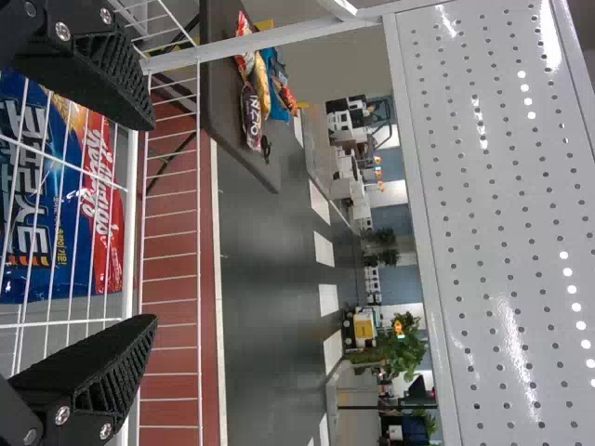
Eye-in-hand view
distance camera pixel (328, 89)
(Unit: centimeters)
About 235 centimeters from the camera.
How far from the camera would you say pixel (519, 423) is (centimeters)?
About 31 centimeters from the camera.
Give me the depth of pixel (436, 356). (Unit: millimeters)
Around 342 millimeters.
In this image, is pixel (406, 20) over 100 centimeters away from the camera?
No.
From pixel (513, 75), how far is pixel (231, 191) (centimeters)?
Around 303 centimeters.
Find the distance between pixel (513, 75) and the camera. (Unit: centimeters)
Around 38 centimeters.
